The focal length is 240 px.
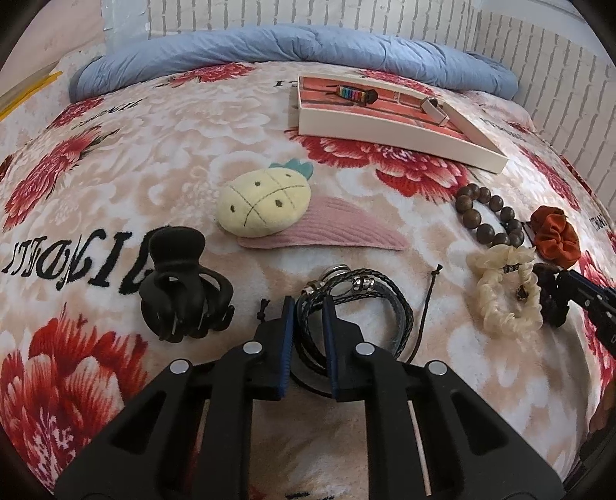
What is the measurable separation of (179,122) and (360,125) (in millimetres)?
241

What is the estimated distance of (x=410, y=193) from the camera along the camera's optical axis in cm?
20.5

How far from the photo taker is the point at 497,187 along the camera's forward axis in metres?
0.257

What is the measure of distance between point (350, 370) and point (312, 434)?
5.1 cm

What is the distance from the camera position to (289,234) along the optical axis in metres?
0.139

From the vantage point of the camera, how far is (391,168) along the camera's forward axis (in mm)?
229

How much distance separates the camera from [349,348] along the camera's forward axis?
0.078 metres

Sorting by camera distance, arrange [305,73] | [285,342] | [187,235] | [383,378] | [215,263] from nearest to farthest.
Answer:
[383,378], [285,342], [187,235], [215,263], [305,73]

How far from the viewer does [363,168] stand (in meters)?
0.221

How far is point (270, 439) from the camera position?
81 mm

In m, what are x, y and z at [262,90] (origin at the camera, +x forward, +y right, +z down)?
(0.365, -0.083, -0.282)

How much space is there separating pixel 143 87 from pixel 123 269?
2.272 ft

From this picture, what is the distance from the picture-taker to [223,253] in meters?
0.145

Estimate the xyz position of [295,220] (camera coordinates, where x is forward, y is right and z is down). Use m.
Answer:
(0.131, -0.007, -0.013)

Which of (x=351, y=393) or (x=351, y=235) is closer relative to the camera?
(x=351, y=393)

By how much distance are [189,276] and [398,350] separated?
110 millimetres

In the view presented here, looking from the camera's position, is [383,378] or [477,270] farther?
[477,270]

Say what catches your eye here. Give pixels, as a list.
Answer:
- black braided bracelet [357, 307]
